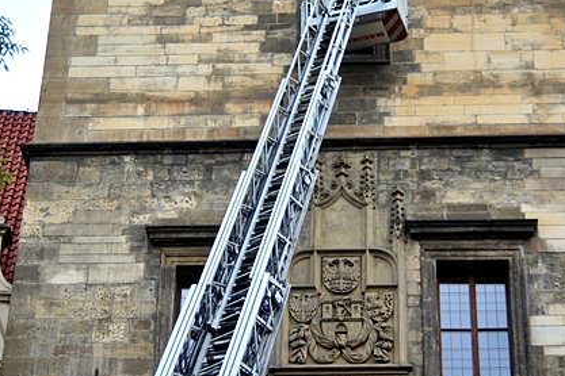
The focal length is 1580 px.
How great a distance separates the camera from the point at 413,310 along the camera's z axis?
16240 millimetres

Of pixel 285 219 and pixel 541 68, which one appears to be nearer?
pixel 285 219

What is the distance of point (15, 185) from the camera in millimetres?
22234

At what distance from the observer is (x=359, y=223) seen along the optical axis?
16777 millimetres

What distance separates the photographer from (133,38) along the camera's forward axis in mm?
18201

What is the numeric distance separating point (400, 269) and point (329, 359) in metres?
1.28

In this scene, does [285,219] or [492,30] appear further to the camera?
[492,30]

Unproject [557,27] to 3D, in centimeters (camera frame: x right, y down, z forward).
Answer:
(313, -183, 1800)

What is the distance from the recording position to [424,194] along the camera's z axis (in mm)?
16947

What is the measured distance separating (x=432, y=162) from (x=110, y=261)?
3634 mm

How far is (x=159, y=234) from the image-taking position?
16.7m

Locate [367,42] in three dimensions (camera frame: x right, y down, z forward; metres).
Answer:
(0.96, -1.64, 17.77)

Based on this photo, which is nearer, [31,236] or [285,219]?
[285,219]

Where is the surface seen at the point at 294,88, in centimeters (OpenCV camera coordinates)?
(13, -106, 1686)

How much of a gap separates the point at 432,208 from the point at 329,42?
2140mm

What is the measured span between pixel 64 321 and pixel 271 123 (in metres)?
3.10

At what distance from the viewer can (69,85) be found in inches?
706

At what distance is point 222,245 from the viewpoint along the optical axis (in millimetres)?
13235

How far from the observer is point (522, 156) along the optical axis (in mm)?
17163

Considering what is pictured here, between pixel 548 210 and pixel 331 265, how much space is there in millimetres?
2405

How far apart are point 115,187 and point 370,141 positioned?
2.82 meters
